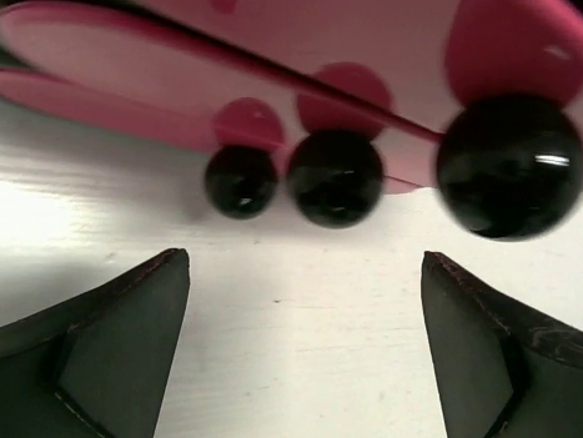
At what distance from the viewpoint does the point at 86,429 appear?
0.299 ft

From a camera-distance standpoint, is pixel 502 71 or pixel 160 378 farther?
pixel 160 378

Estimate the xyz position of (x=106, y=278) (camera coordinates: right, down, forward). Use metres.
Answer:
(-0.074, 0.024, 0.202)

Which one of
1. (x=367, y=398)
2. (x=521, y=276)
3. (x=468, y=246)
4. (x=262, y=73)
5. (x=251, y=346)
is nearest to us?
(x=262, y=73)

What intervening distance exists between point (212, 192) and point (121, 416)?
9.9 cm

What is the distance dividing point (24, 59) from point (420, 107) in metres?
0.094

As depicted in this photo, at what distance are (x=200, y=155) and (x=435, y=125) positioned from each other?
0.132m

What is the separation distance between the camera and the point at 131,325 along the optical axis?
0.360 ft

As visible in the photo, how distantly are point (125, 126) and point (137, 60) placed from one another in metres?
0.083

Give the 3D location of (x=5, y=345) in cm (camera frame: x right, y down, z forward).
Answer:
(-4.5, 2.0, 8.0)

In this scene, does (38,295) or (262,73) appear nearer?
(262,73)

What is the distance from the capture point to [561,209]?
8.8 centimetres

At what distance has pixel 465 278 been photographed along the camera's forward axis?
0.376 ft

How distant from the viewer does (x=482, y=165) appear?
8.8 centimetres

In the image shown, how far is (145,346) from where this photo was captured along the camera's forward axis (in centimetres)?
11.8

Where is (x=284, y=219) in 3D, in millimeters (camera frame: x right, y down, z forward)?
(-3, 0, 250)

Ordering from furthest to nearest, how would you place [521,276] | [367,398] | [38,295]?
[521,276]
[367,398]
[38,295]

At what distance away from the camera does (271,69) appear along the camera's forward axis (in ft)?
0.338

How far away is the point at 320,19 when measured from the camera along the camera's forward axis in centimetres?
7.6

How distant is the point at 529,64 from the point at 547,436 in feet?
0.187

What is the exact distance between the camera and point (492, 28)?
7.0cm

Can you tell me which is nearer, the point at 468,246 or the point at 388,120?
the point at 388,120

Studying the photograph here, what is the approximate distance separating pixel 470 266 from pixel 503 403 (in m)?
0.274
